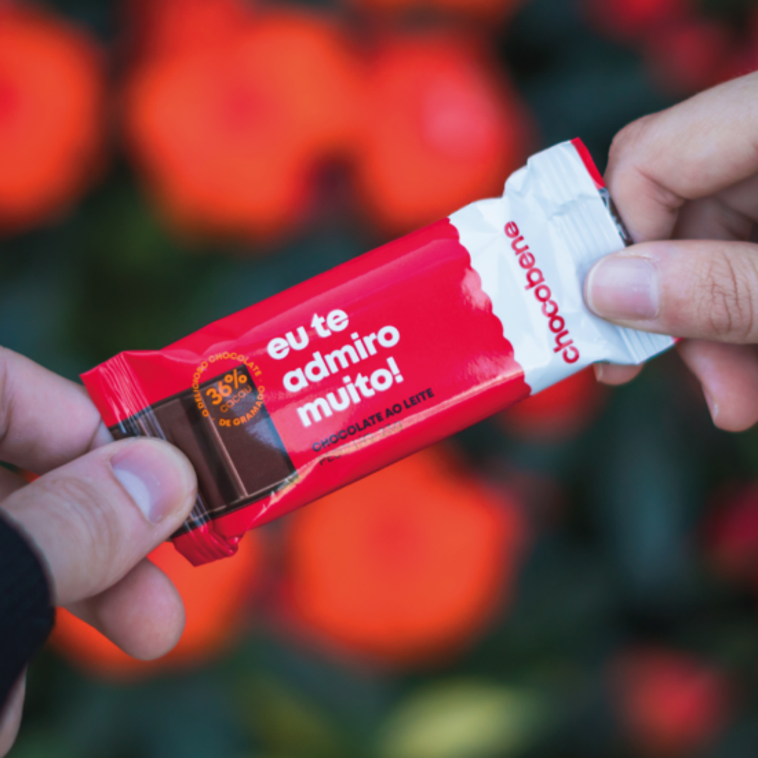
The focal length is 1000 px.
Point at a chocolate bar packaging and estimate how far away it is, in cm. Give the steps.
Location: (381, 352)
Opposite edges: (116, 434), (625, 236)
Size in pixels = √((625 - 116)² + (434 - 236)²) = 546 px
True size ≈ 12.1 cm
Distance from the camera = focal length · true size / size in pixels = 1000 · 12.1 / 546 = 22.2 cm
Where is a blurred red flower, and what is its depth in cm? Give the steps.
Location: (403, 560)
Opposite edges: (290, 596), (521, 524)
Size in pixels = √((521 - 290)² + (596 - 524)²) = 242 px
True size ≈ 5.8 cm
Distance from the camera = focal length · true size / size in pixels = 1000 · 5.8 / 242 = 24.0 cm
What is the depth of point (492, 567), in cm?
24.1
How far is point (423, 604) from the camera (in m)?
0.231
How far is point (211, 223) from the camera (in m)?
0.244
